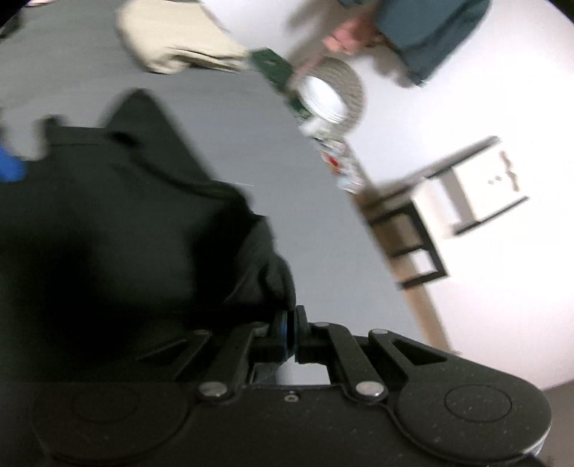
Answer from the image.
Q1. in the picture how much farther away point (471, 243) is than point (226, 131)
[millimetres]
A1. 910 mm

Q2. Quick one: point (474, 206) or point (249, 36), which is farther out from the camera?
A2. Point (474, 206)

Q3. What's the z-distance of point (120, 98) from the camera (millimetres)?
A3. 231 mm

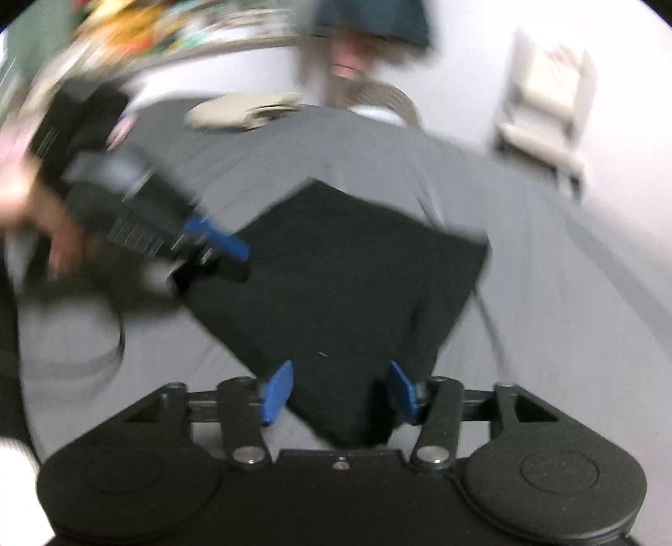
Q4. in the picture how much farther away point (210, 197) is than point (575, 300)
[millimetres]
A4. 61 mm

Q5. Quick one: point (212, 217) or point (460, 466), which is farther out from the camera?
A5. Point (212, 217)

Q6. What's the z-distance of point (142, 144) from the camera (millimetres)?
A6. 438 mm

